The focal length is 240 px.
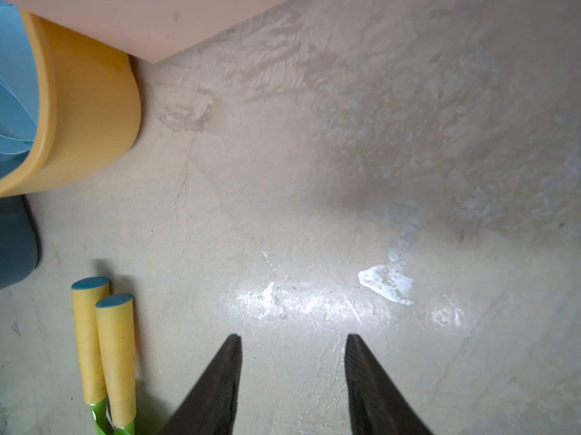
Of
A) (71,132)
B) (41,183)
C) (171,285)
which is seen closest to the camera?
(71,132)

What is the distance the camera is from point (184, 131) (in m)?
0.17

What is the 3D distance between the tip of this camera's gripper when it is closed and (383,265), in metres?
0.08

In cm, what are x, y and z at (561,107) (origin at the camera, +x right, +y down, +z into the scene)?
(12.5, -4.7, 11.1)

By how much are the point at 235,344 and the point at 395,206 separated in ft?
0.35

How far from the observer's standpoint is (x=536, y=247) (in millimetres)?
123

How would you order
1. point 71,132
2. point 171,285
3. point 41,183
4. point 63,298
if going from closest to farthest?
point 71,132, point 41,183, point 171,285, point 63,298

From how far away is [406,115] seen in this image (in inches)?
5.14

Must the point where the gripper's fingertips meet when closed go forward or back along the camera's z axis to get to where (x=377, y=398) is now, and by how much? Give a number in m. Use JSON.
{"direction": "back", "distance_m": 0.030}

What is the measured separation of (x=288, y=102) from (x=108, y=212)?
178mm

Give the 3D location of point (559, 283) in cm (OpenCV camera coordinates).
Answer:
(13.7, 3.1, 12.3)

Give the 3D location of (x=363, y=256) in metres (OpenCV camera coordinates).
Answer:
(0.045, 0.022, 0.152)

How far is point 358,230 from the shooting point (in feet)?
0.49

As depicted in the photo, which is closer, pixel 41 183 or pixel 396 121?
pixel 396 121

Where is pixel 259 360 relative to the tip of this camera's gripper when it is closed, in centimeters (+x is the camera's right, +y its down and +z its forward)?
(-2.5, 5.4, 9.5)

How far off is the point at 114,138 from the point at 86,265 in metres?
0.14

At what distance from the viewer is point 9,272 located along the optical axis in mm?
228

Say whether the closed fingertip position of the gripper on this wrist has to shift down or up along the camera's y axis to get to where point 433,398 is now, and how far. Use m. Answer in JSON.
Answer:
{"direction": "down", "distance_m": 0.057}

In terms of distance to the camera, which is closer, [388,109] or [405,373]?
[388,109]

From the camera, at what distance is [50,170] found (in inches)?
5.57

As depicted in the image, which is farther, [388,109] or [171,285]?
[171,285]

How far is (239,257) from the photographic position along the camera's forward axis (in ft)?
0.59

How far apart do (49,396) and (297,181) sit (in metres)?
0.39

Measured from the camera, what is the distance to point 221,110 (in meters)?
0.16

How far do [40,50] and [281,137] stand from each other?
0.12 metres

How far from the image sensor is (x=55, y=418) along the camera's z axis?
0.30 metres

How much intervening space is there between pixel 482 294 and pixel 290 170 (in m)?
0.13
